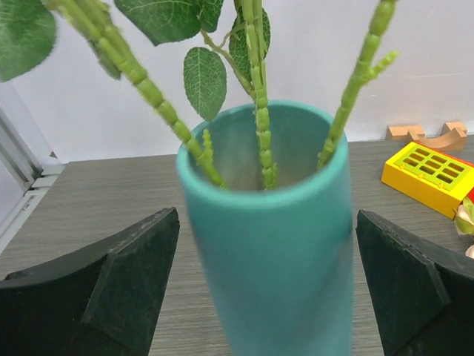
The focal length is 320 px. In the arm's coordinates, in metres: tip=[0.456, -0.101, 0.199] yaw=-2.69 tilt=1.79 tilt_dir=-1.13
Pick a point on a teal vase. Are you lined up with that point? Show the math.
Teal vase: at (274, 233)
Going straight down, the gripper lands: below the picture
Error right in the picture ≈ 0.006 m
Error up in the picture ≈ -0.029 m (as if seen from straight overhead; perspective puts the point's pixel above the landing spot)
Picture right, in the arm's axes = (cos(yaw), sin(yaw)) = (cos(-2.69), sin(-2.69)) = (-0.900, -0.436)
Picture up, in the arm's axes = (-sin(yaw), cos(yaw)) = (0.436, -0.900)
Move = error right × picture right + error up × picture up = 0.006 × (-0.900, -0.436) + (-0.029) × (0.436, -0.900) = (-0.018, 0.023) m
Target = tip + move = (0.456, -0.101) + (-0.018, 0.023) = (0.438, -0.078) m
Length of the move = √((-0.018)² + 0.023²) = 0.029 m
Lined up (within 0.02 m)? 0.029 ≥ 0.02, so no
